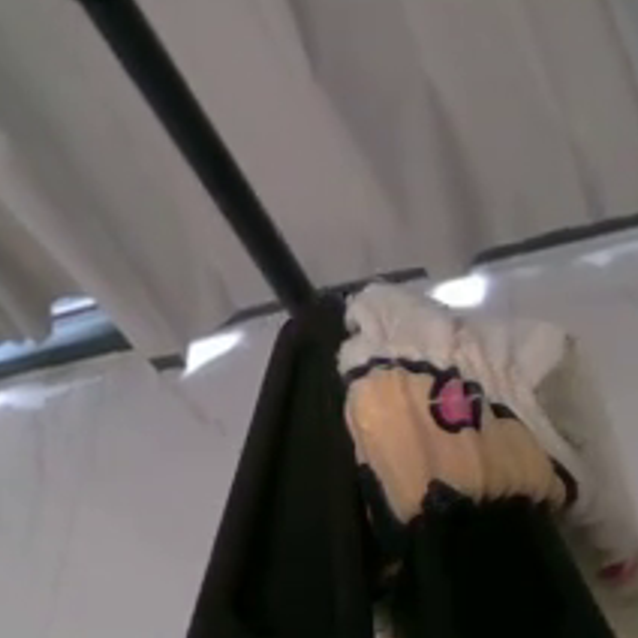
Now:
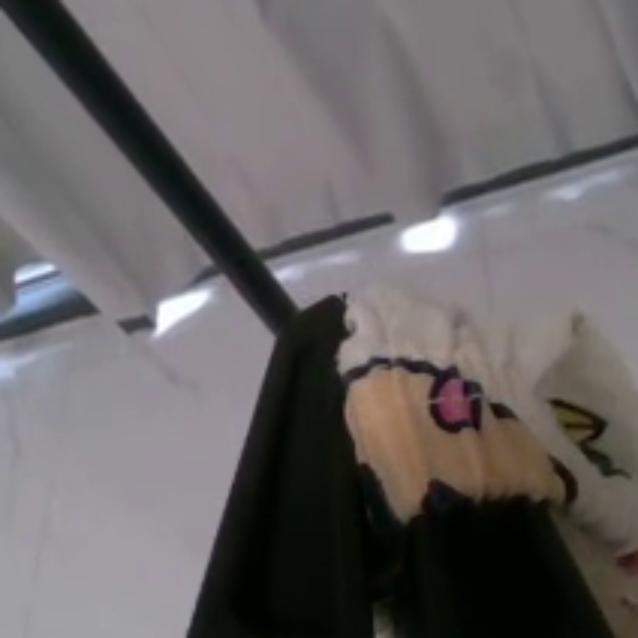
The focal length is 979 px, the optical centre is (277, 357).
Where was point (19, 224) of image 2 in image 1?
[63, 257]
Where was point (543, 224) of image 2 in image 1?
[571, 287]
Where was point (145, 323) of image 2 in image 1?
[176, 362]
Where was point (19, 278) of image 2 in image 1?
[57, 310]
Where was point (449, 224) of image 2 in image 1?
[480, 282]
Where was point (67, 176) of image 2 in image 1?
[112, 214]
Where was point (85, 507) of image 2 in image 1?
[106, 537]
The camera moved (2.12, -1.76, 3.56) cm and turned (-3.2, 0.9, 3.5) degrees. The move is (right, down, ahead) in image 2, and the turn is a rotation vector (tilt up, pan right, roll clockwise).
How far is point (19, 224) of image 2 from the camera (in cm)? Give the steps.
Same point in image 1: (63, 257)
Lens distortion: small
With the camera's turn undone = (63, 257) rotated by (3.2, -0.9, -3.5) degrees = (38, 215)
Shift in x = 38 - 19 = 19 px
Pixels from centre = 38 - 277 = -239 px
Depth = (focal length * move right - pixels from centre * move ahead) / shift = (979 * 2.12 - (-239) * 3.56) / 19 = (2075.48 - (-850.84)) / 19 = 2926.32 / 19 = 154.0 cm
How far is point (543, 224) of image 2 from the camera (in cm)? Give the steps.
Same point in image 1: (571, 287)
Lens distortion: small
With the camera's turn undone = (571, 287) rotated by (3.2, -0.9, -3.5) degrees = (550, 215)
Shift in y = 215 - 224 = -9 px, too small to triangulate
Depth ≈ 151.2 cm
